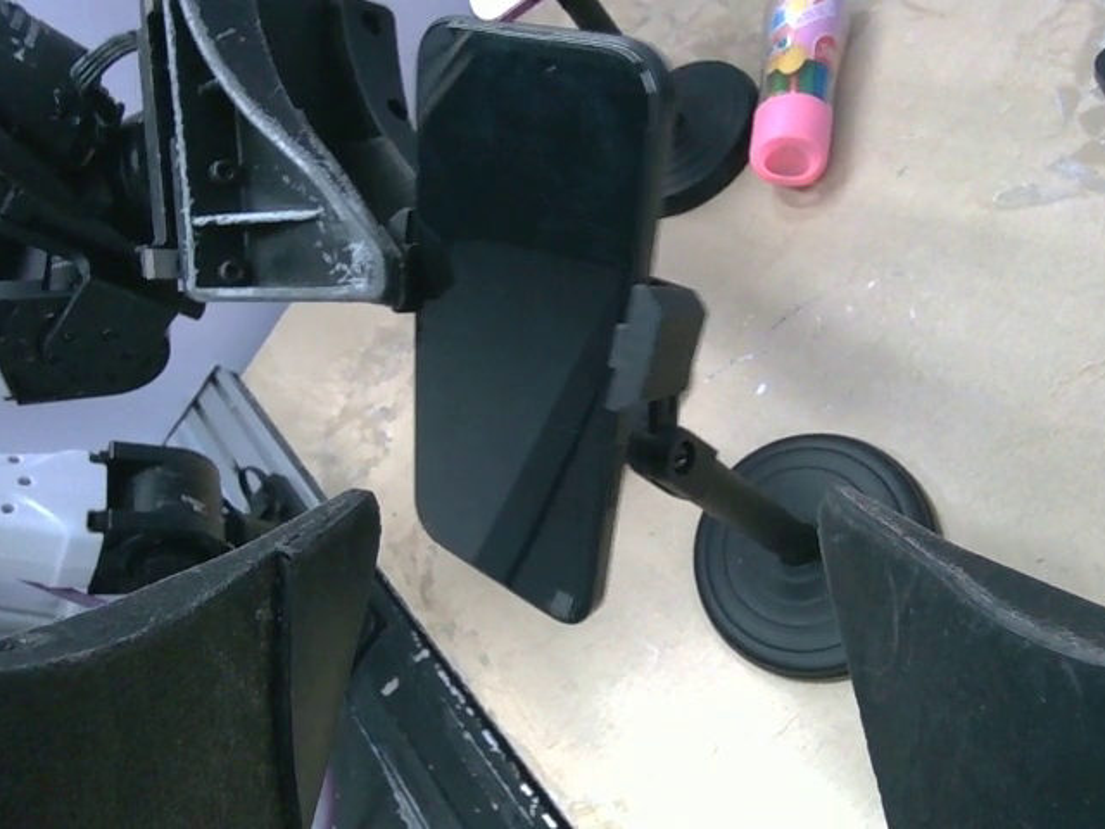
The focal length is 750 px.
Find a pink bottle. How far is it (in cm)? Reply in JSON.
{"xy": [793, 90], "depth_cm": 40.1}
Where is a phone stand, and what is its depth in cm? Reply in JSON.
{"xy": [751, 527], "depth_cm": 28.9}
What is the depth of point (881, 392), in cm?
35.5
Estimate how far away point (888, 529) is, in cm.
11.7
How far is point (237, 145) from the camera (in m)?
0.220
